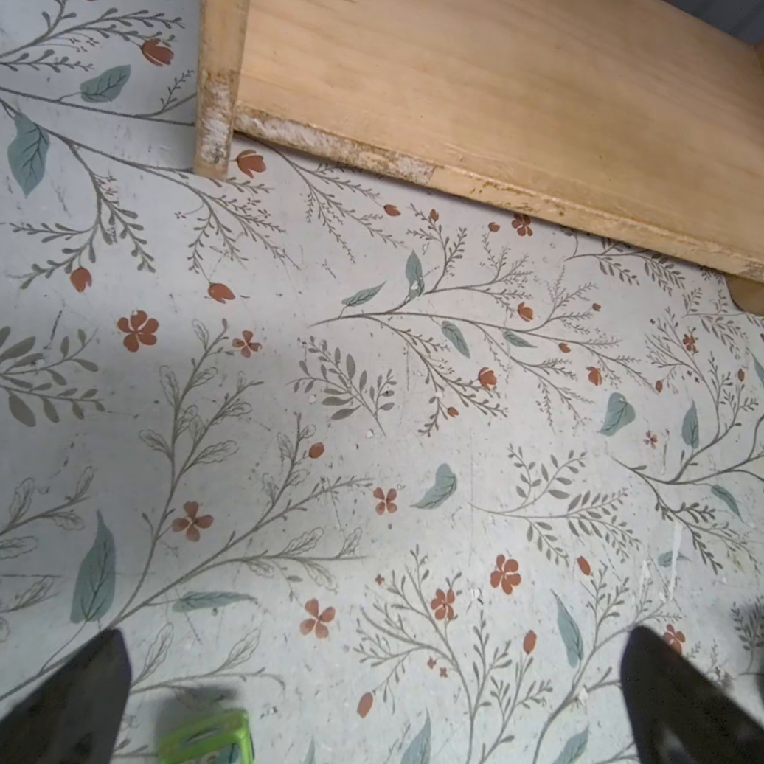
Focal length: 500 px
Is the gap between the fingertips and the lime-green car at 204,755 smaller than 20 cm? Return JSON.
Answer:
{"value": true}
